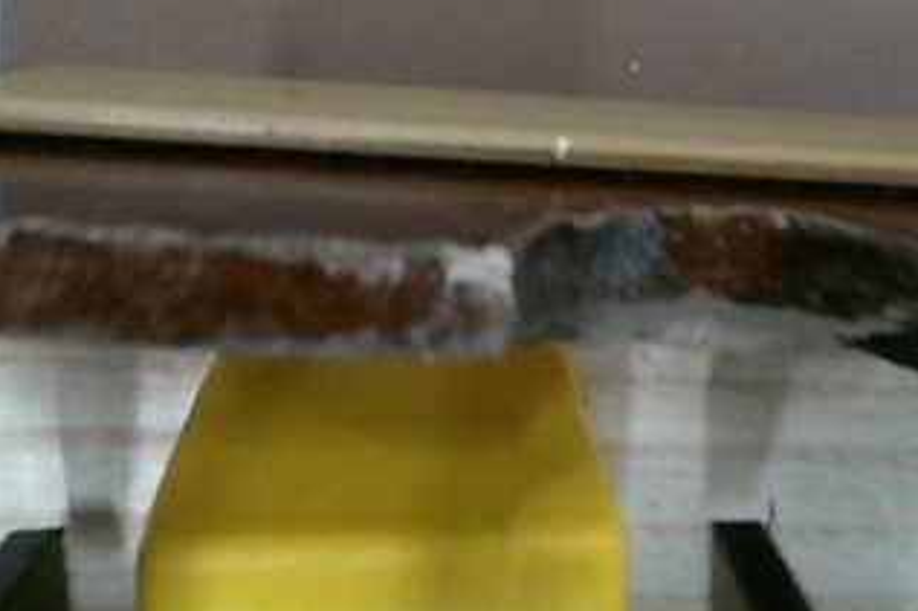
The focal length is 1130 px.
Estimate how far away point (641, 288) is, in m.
0.10
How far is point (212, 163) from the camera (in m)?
0.10
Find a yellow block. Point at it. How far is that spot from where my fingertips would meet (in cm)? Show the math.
Where the fingertips would meet: pixel (391, 548), depth ≈ 16.4 cm
Yellow block: pixel (383, 577), depth ≈ 10.5 cm
Ahead = object depth − fingertip depth = 10.5 − 16.4 = -5.9 cm
Right of the fingertips ≈ 0.3 cm
Down from the fingertips ≈ -1.9 cm
Total distance = √(ahead² + right² + down²) = √((-5.9)² + 0.3² + (-1.9)²) = 6.2 cm
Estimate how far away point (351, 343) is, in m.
0.09
